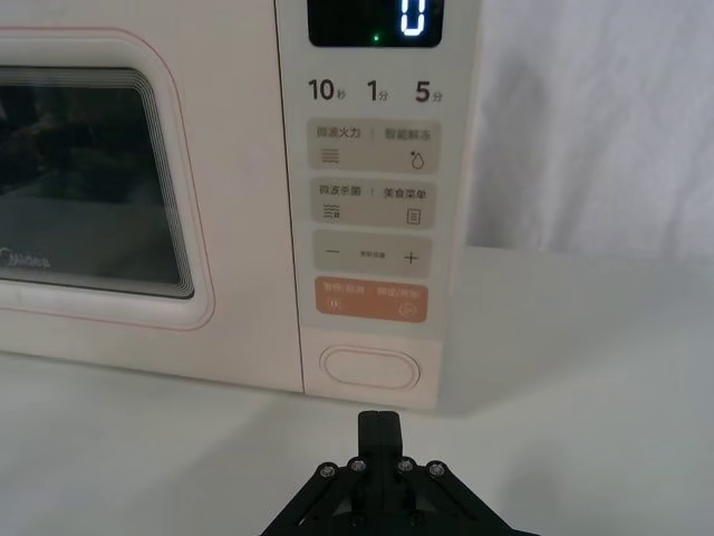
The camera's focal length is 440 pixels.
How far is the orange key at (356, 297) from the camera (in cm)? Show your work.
Real span ≈ 5.9 cm
Edge pixels: (315, 293), (428, 305)
Span in the image = √((428 − 315)² + (305 − 293)²) = 114 px
Distance = focal length × real span ÷ span in the image = 440 × 5.9 ÷ 114 = 22.8 cm
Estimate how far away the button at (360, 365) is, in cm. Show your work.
Real span ≈ 5.7 cm
Edge pixels: (320, 360), (418, 374)
Span in the image = √((418 − 320)² + (374 − 360)²) = 99 px
Distance = focal length × real span ÷ span in the image = 440 × 5.7 ÷ 99 = 25.3 cm
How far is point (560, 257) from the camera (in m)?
0.46
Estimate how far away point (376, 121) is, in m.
0.19
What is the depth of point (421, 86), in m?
0.18
